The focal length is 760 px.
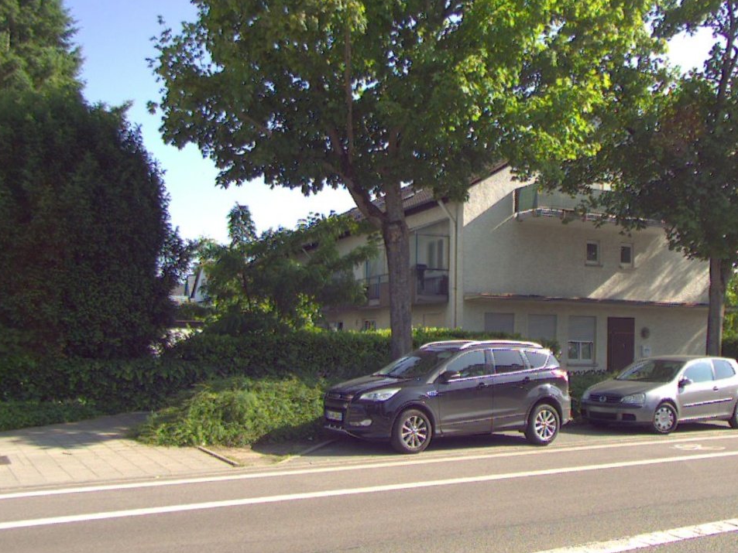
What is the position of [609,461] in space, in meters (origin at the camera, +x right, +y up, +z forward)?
(3.13, -2.32, 9.83)

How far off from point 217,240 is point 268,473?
30.2 feet

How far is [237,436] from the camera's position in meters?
11.9

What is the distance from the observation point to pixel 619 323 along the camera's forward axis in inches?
1143

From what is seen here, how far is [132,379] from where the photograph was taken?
1575 cm

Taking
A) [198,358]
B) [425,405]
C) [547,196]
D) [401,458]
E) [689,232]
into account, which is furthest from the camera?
[547,196]

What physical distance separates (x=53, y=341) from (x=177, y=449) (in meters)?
5.57

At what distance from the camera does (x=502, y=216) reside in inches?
1072

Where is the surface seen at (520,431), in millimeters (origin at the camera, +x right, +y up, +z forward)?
(2686, -2663, 13397)

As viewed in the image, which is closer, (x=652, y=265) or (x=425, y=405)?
(x=425, y=405)

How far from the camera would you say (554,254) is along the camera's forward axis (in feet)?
92.0

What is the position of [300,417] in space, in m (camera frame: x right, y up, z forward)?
(-1.18, -2.30, 12.81)

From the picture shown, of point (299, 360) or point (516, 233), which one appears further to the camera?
point (516, 233)

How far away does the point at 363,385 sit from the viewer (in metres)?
11.6

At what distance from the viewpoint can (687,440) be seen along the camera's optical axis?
1237cm

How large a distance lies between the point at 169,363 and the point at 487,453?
808cm

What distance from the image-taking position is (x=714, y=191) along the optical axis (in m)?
18.9

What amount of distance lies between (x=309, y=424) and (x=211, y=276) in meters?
6.97

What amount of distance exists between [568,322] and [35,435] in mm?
20909

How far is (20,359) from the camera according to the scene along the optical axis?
47.4 feet

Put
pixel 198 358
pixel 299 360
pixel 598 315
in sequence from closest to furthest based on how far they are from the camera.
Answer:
pixel 198 358
pixel 299 360
pixel 598 315

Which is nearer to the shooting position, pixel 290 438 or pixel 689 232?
pixel 290 438

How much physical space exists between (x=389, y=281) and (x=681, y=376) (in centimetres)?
601
